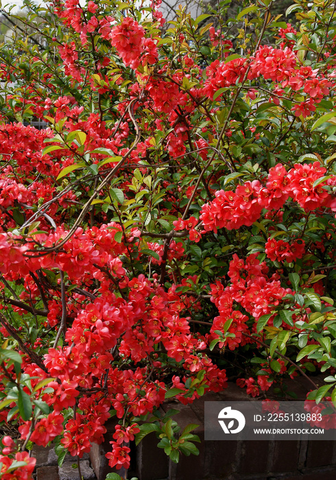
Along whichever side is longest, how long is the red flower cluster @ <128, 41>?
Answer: 9.6 cm or so.
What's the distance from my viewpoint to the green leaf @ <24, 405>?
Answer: Its depth is about 80.4 cm.
